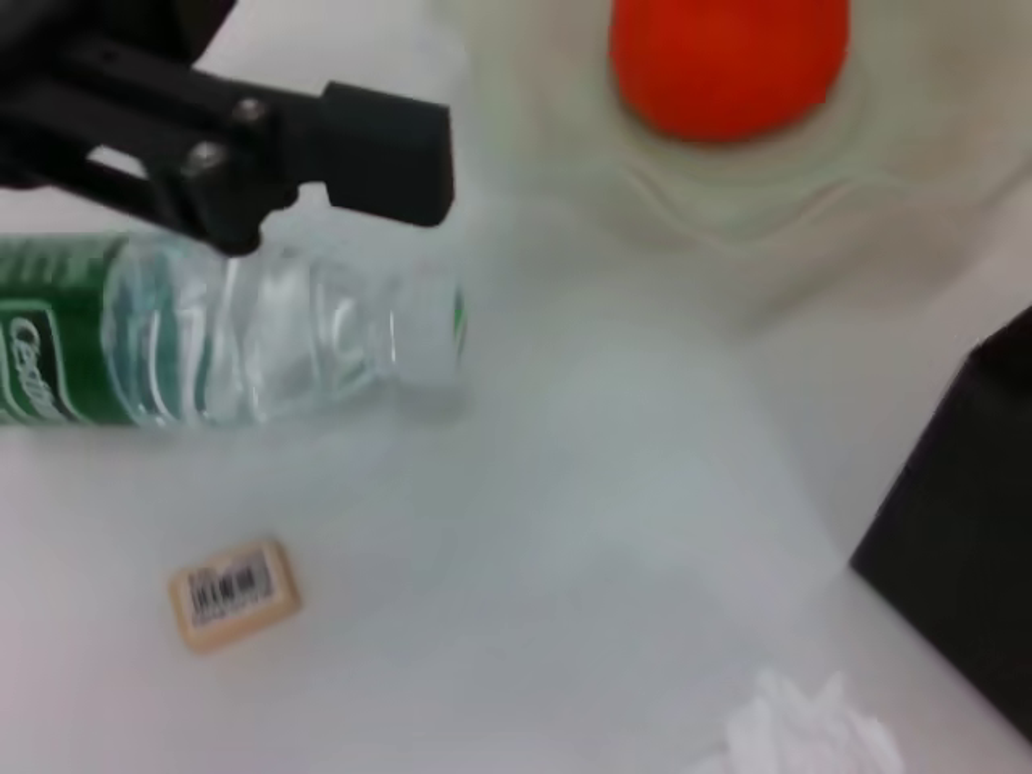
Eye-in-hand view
To put the orange near 715,71 where the bottle near 134,329 is, should it go right or left in the photo? -> left
Hey, can you tell me if the small tan eraser near 242,592 is wider than 8 cm? Yes or no? -> no
Which side of the image would the fruit plate near 923,124 move toward on its way to the small tan eraser near 242,592, the left or the right? -> left
Going by the picture alone, is the small tan eraser near 242,592 up or down from the orange near 715,71? One word. -> down
In image coordinates, must the orange near 715,71 move up or down to reach the bottle near 134,329? -> down
